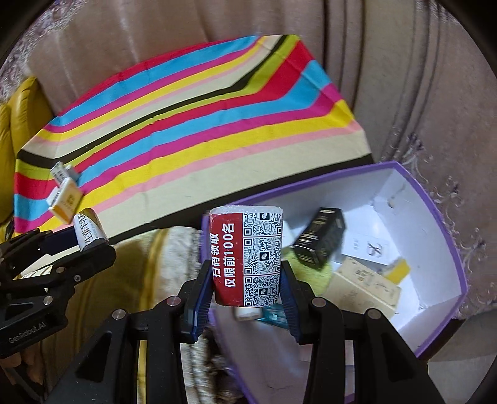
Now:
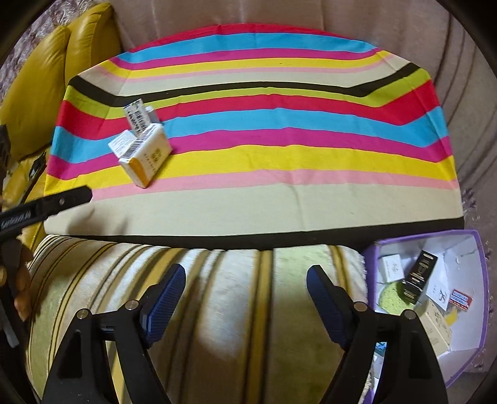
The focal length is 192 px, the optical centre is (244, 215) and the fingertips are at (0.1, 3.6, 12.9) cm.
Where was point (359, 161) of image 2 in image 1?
[209, 149]
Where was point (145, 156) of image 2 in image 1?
[62, 202]
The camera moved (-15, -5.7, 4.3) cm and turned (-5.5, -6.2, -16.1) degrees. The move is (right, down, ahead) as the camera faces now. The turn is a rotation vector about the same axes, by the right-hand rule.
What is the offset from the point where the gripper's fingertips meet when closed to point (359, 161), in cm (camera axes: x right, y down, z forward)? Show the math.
Match in image 1: (209, 149)
Lens distortion: too large to triangulate
Depth by eye ≈ 22.5 cm
Right of the camera ≈ 16.0 cm
Down from the camera ≈ -7.5 cm
Offset = (right, down, depth) - fingertips = (16.0, -7.5, 22.5) - (0.1, 3.6, 12.9) = (15.9, -11.1, 9.6) cm
If I closed now, would that point be between the fingertips? no
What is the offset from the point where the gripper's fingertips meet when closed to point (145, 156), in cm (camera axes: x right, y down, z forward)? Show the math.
Match in image 1: (62, 202)
Lens distortion: too large to triangulate
Depth by eye ≈ 19.7 cm
Right of the camera ≈ -11.7 cm
Down from the camera ≈ -6.8 cm
Offset = (right, down, depth) - fingertips = (-11.7, -6.8, 19.7) - (0.1, 3.6, 12.9) = (-11.8, -10.4, 6.8) cm
If I closed now, would that point be between the fingertips? no
